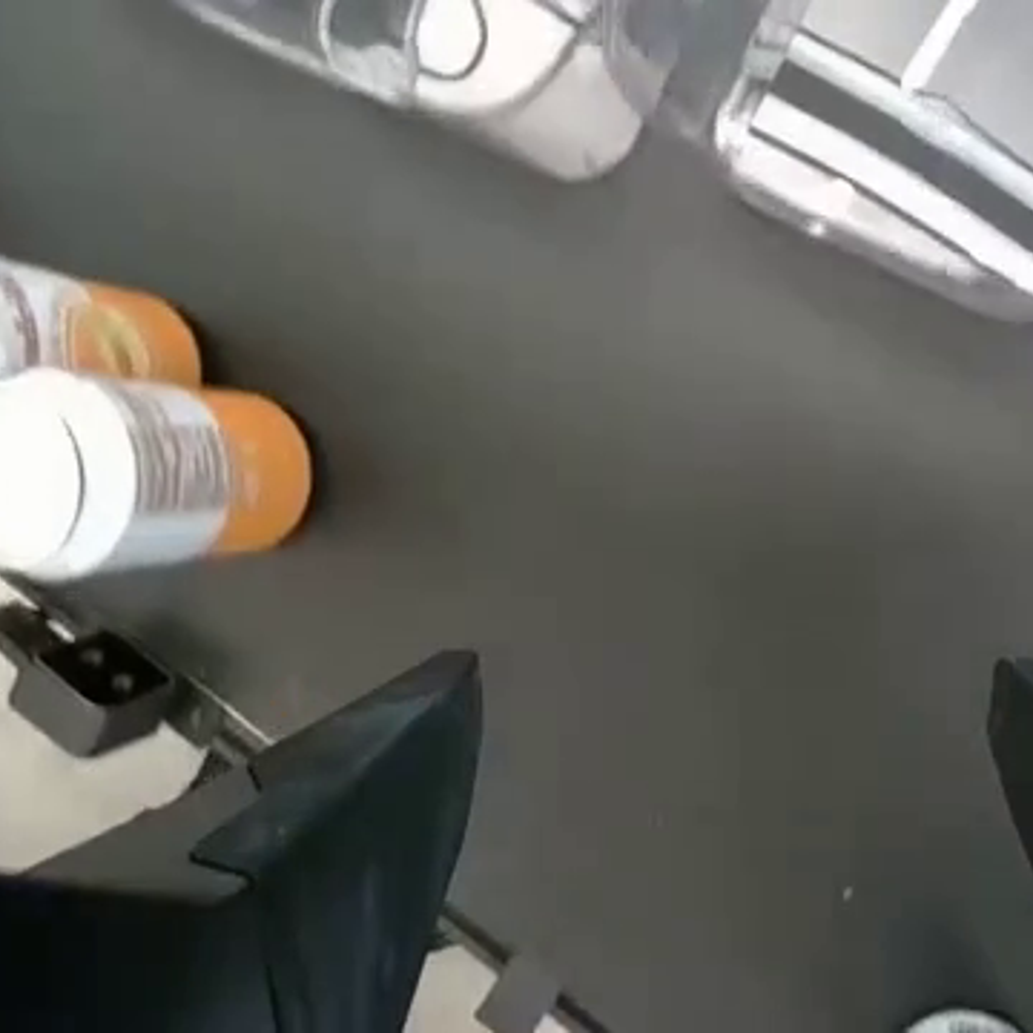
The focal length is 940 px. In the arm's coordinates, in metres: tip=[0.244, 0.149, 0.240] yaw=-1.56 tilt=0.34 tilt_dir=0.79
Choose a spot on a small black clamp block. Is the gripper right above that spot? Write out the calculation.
Small black clamp block: at (90, 690)
Where the gripper would land: (843, 495)
Error right in the picture ≈ -0.298 m
Error up in the picture ≈ -0.083 m
Picture right, in the arm's axes = (cos(yaw), sin(yaw)) = (cos(-1.56), sin(-1.56)) = (0.011, -1.000)
Picture up, in the arm's axes = (-sin(yaw), cos(yaw)) = (1.000, 0.011)
Move = error right · picture right + error up · picture up = -0.298 · (0.011, -1.000) + (-0.083) · (1.000, 0.011) = (-0.086, 0.297) m
Target = tip + move = (0.244, 0.149) + (-0.086, 0.297) = (0.158, 0.446) m
Length of the move = √((-0.086)² + 0.297²) = 0.309 m
Lined up (within 0.02 m)? 0.309 ≥ 0.02, so no
